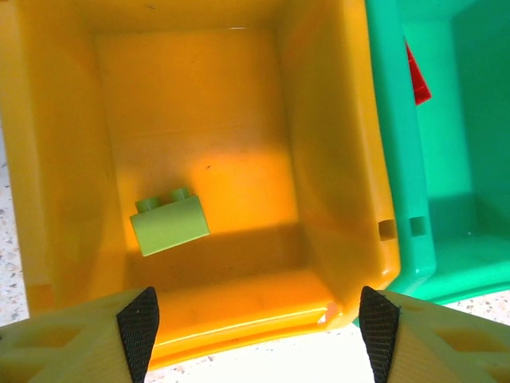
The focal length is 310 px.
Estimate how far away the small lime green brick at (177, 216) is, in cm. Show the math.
Actual size ~ 3.1 cm
Endpoints: (135, 231), (202, 208)
Size in the image = sqrt((202 - 135)**2 + (231 - 208)**2) = 71 px
Distance = focal length * actual size / size in the image = 310 * 3.1 / 71 = 13.5 cm
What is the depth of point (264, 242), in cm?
17.9
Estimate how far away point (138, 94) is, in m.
0.166
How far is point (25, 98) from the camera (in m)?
0.090
